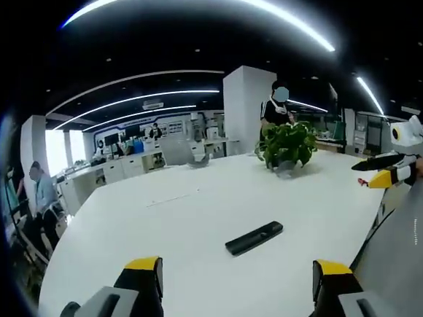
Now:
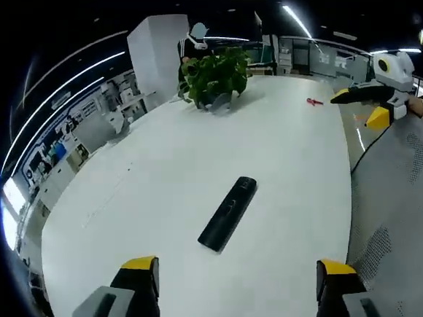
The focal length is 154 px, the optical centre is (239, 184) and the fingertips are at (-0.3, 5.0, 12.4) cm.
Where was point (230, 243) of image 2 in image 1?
[247, 253]
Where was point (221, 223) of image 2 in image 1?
[247, 241]
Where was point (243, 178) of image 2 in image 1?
[275, 222]
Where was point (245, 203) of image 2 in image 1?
[269, 237]
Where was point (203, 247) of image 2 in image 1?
[225, 250]
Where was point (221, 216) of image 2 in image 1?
[248, 237]
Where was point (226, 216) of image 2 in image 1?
[252, 239]
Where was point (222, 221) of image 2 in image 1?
[247, 240]
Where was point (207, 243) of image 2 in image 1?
[230, 247]
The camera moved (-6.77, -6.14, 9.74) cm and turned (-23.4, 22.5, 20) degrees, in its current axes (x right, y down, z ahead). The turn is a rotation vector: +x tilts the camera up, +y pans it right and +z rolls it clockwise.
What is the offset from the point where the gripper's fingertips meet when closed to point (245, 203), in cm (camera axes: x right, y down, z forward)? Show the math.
Same point in image 1: (269, 237)
Lens distortion: too large to triangulate
Estimated depth: about 26.5 cm
Right of the camera = (x - centre x) * depth / focal length = (245 - 239) * 26.5 / 154 = 1.0 cm
Down from the camera = (y - centre y) * depth / focal length = (203 - 184) * 26.5 / 154 = 3.3 cm
From the fingertips = (right, down, depth) - fingertips = (1.0, 3.3, 26.5) - (-0.3, 5.0, 12.4) = (1.3, -1.7, 14.1) cm
Is that point where the fingertips would close? no
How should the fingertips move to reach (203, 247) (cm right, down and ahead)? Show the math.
Same point in image 1: (225, 250)
Lens distortion: small
Corrected for the turn = (225, 250) rotated by (23.4, -22.5, -20) degrees = (177, 198)
Shift in y = 198 - 247 = -49 px
Pixels from centre = 198 - 184 = 14 px
Depth = (focal length * move down - pixels from centre * move ahead) / shift = (154 * (-6.14) - 14 * 9.74) / (-49) = (-945.56 - 136.36) / (-49) = -1081.92 / (-49) = 22.1 cm
Right of the camera: about -5.6 cm
Down from the camera: about 9.8 cm
From the fingertips = (right, down, depth) - fingertips = (-5.6, 9.8, 22.1) - (-0.3, 5.0, 12.4) = (-5.3, 4.8, 9.7) cm
Is that point where the fingertips would close? no
